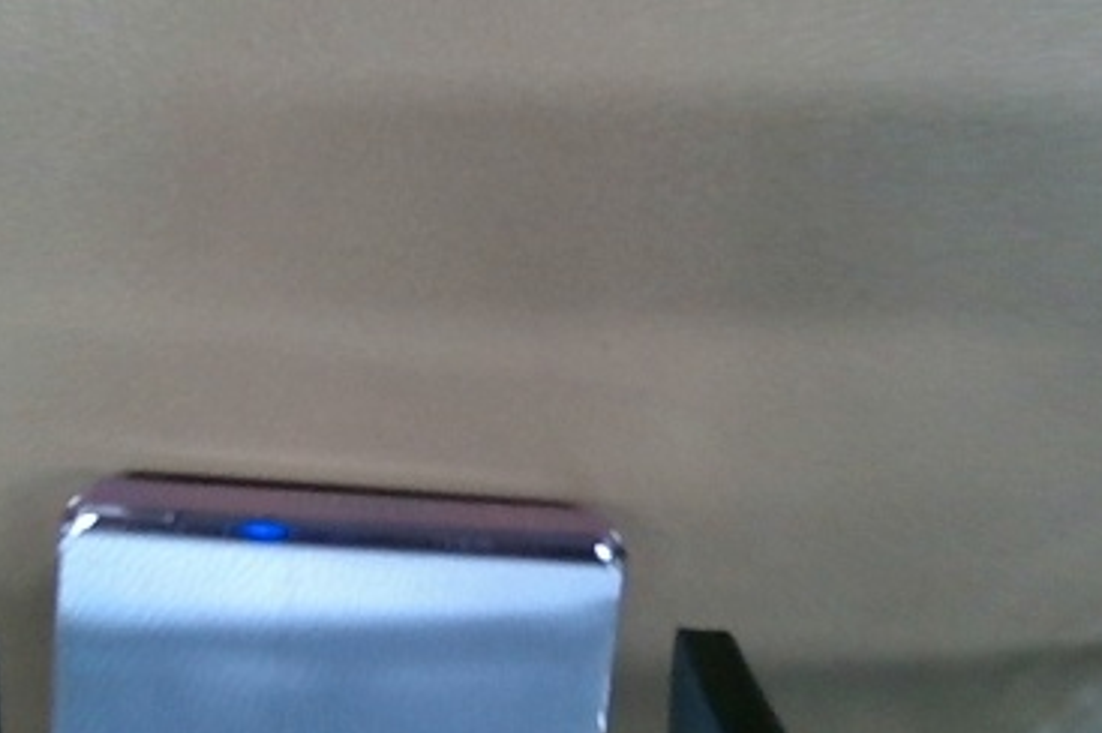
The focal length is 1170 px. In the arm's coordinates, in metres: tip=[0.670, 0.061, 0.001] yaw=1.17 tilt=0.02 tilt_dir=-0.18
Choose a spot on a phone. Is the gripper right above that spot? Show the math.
Phone: at (334, 713)
Spot straight below the gripper: (345, 659)
Offset right in the picture ≈ -0.001 m
Offset up in the picture ≈ -0.004 m
Picture right, in the arm's axes = (cos(yaw), sin(yaw)) = (cos(1.17), sin(1.17)) = (0.390, 0.921)
Picture up, in the arm's axes = (-sin(yaw), cos(yaw)) = (-0.921, 0.390)
Move = offset right × picture right + offset up × picture up = -0.001 × (0.390, 0.921) + (-0.004) × (-0.921, 0.390) = (0.003, -0.002) m
Target = tip + move = (0.670, 0.061) + (0.003, -0.002) = (0.673, 0.059) m
Length of the move = √(0.003² + (-0.002)²) = 0.004 m
Lined up (within 0.02 m)? 0.004 < 0.02, so yes
